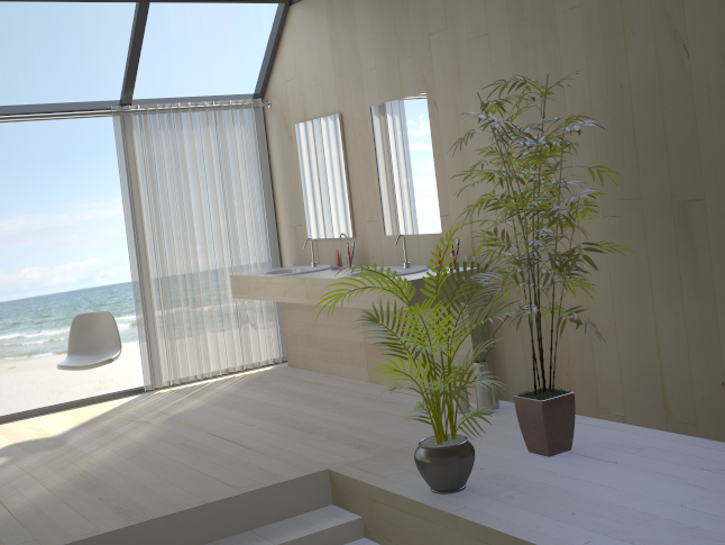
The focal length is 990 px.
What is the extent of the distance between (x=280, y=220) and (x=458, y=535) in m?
4.34

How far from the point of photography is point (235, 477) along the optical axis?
4.87m

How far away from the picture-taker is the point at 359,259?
22.8 feet

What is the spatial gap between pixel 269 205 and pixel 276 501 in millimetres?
3533

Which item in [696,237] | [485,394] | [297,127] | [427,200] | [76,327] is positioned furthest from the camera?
[297,127]

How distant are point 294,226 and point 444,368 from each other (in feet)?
11.6

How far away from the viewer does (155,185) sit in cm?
732

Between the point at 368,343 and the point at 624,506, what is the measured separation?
3105mm

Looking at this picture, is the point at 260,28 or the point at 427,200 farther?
the point at 260,28

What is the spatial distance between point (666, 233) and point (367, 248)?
266 centimetres

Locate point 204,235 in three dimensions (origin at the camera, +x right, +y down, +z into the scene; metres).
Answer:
(-1.18, -0.28, 7.51)

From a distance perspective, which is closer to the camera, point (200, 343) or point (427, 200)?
point (427, 200)

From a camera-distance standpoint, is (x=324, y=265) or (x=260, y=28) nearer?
(x=324, y=265)

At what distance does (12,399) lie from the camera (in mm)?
16787

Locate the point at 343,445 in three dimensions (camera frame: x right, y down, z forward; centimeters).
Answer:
(-9, 89, 521)

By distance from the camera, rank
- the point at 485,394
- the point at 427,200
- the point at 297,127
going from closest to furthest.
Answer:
the point at 485,394, the point at 427,200, the point at 297,127

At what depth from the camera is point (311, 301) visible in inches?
256

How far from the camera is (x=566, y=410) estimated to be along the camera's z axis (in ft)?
15.0

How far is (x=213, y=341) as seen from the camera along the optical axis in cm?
759

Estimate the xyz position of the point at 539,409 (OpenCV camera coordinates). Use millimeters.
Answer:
(800, 616, 4522)

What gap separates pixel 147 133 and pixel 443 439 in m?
4.01

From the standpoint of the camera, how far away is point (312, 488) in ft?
15.6

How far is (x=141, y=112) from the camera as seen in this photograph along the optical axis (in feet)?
23.8
